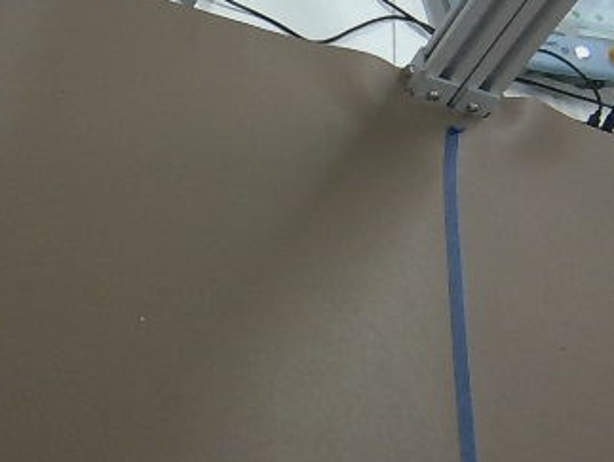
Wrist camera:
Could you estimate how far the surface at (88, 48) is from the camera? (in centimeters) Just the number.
58.5
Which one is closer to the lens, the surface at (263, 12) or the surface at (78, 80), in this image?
surface at (78, 80)
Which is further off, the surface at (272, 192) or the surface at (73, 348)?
surface at (272, 192)
